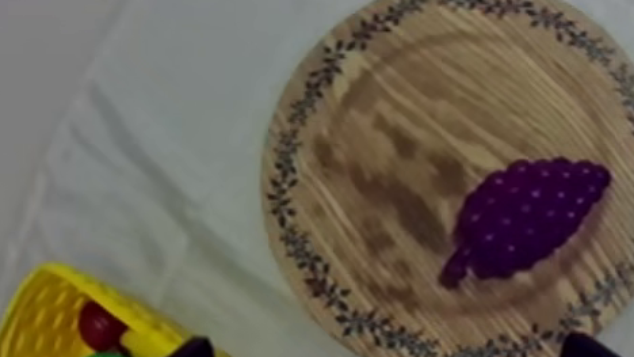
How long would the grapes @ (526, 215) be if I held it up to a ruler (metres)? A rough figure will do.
0.14 metres, roughly.

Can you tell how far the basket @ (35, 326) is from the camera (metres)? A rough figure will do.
The basket @ (35, 326) sits about 0.39 metres away.

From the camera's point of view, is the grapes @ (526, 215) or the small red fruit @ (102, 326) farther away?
The small red fruit.

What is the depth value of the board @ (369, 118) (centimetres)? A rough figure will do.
The depth is 43 centimetres.

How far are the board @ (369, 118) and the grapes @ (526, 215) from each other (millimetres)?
It comes to 156 millimetres.

